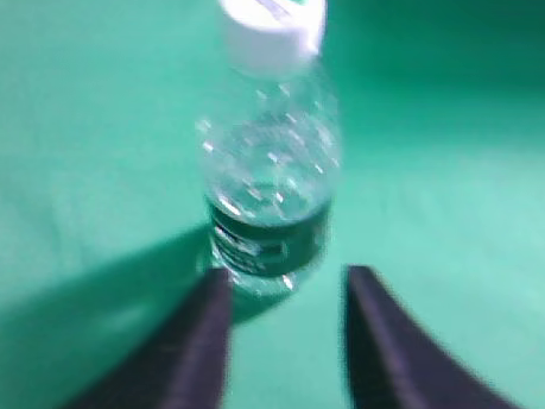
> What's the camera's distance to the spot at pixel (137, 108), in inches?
15.7 inches.
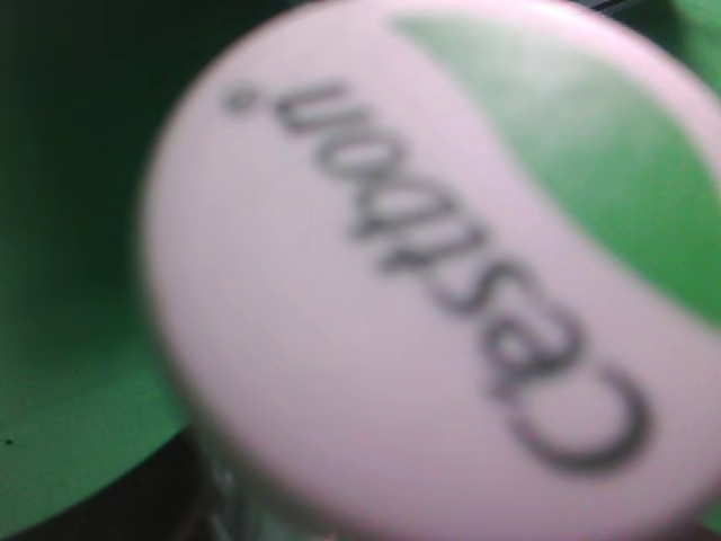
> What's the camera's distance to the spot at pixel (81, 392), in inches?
14.2 inches.
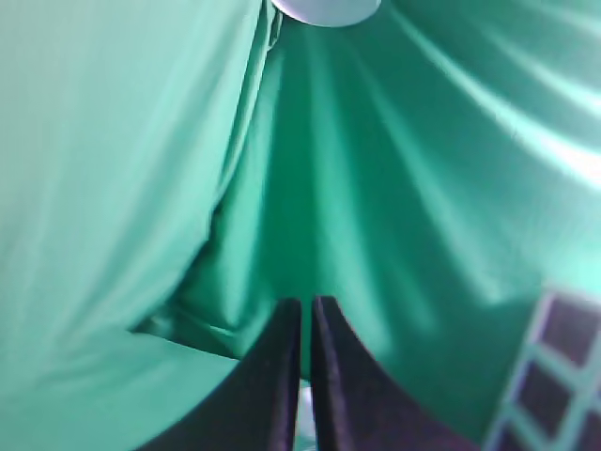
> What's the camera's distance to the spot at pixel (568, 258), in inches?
27.8 inches.
